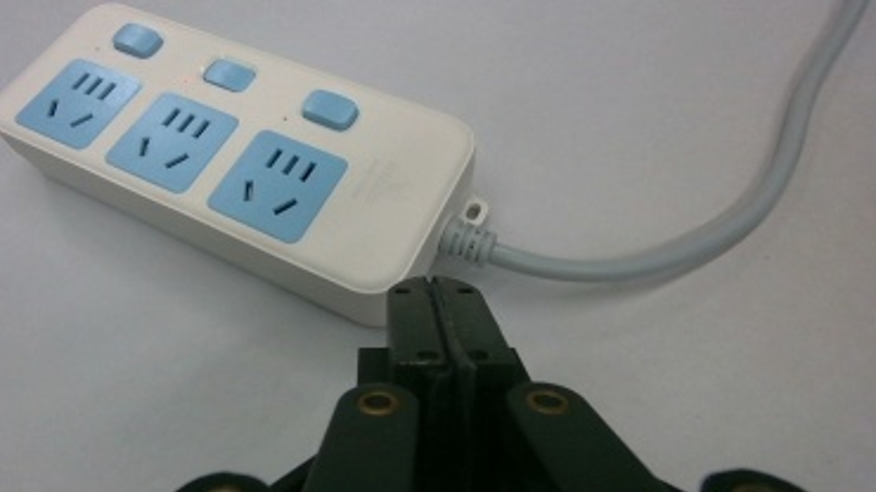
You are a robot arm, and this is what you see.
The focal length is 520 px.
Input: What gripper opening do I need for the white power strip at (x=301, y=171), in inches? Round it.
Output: 3 in
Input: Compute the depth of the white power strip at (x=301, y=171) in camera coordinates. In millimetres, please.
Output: 163 mm
